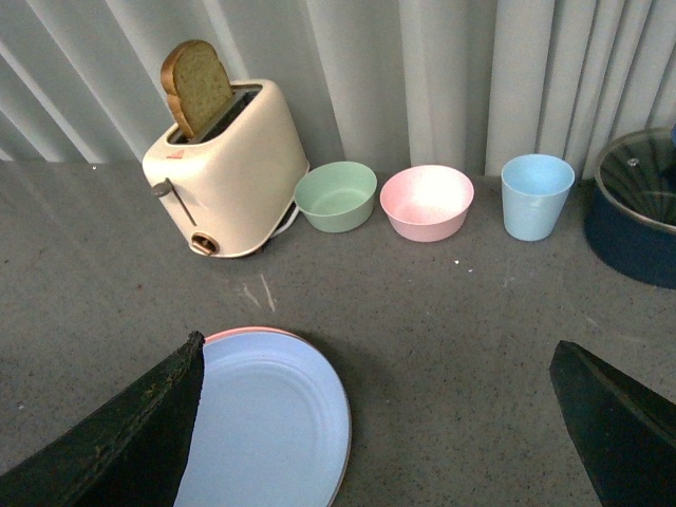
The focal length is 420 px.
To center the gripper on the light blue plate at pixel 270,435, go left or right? Left
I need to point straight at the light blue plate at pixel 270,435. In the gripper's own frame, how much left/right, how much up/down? Left 7.2 cm / down 27.0 cm
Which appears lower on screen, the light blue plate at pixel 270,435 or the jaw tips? The light blue plate at pixel 270,435
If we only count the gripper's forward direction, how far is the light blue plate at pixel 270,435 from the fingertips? 18.1 cm
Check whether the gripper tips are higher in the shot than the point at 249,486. Yes
